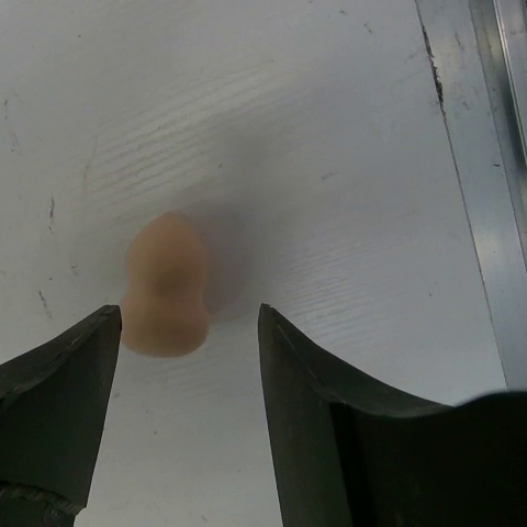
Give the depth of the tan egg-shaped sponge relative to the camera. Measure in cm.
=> 16.3
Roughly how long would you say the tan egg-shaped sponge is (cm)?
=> 5.6
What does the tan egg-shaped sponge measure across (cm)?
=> 3.0
